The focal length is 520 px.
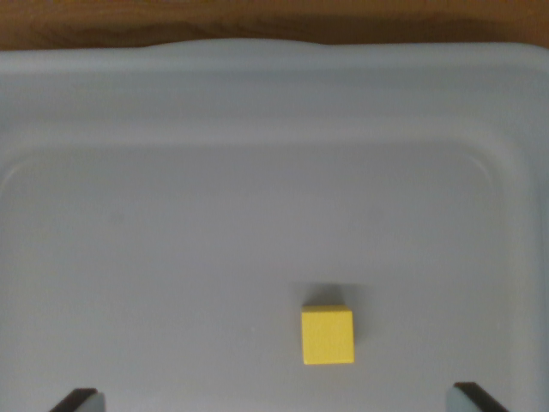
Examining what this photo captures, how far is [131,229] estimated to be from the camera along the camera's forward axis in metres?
0.496

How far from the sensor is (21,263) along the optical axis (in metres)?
0.494

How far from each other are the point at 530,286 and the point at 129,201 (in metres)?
0.383

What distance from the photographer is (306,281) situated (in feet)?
1.620

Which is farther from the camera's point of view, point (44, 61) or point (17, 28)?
point (17, 28)

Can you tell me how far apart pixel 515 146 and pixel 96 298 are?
1.370ft

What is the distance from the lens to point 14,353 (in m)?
0.489

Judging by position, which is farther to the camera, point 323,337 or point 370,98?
point 370,98

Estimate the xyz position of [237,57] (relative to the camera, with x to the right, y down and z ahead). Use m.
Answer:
(-0.034, -0.128, 0.434)

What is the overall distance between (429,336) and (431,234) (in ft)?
0.309

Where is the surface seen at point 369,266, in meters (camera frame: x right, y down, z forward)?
(0.086, 0.052, 0.495)

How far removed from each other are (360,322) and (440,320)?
0.243ft

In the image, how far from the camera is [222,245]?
0.496 m

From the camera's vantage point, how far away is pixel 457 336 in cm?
49.0

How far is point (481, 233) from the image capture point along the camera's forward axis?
0.497m

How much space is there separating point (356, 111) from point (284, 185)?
9.9cm

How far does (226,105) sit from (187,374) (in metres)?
0.256

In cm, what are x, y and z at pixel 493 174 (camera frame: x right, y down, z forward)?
(20.4, -3.5, 49.9)

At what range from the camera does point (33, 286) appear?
1.617 ft

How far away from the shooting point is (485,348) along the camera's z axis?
0.490 m

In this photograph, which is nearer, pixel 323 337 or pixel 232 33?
pixel 323 337
